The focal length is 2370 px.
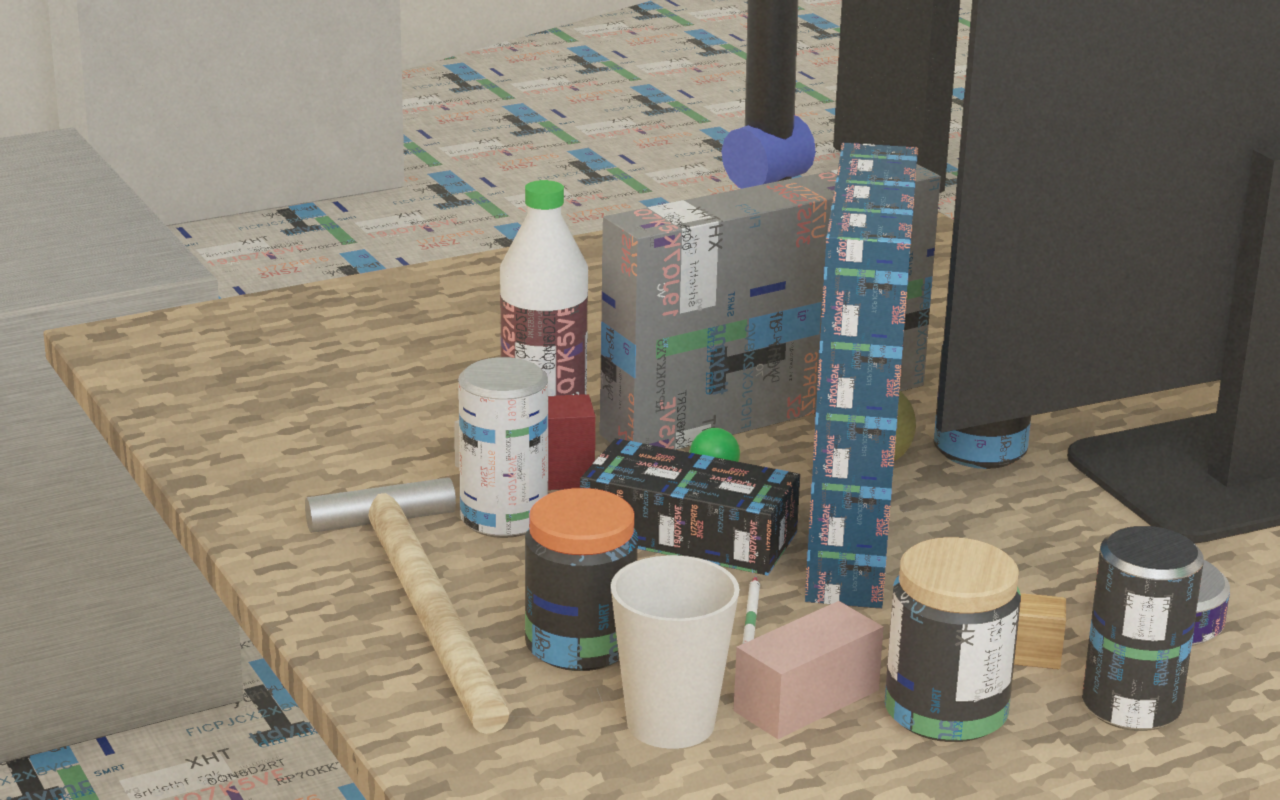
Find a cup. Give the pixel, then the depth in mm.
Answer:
[673, 649], 1483 mm

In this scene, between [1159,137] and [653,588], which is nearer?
[653,588]

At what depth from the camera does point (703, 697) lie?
1512 millimetres

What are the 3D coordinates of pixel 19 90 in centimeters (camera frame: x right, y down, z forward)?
(-117.3, -58.5, 447.4)

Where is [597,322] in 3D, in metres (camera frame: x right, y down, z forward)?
(-0.038, -0.070, 2.130)

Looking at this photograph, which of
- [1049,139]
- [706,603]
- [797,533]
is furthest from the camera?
[797,533]

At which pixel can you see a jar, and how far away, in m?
[576,576], 1.568 m

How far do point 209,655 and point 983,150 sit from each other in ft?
4.987

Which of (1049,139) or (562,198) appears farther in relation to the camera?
(562,198)

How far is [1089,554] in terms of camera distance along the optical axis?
1.767 metres

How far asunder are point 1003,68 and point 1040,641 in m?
0.394

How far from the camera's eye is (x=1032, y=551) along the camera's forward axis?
176.9 cm

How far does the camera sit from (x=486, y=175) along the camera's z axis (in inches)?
181.22

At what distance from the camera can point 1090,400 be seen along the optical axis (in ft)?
5.866

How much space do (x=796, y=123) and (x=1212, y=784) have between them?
883mm

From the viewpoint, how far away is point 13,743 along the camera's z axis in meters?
2.792

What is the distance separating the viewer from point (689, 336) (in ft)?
6.127

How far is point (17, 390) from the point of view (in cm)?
261.5

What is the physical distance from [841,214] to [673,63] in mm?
3706
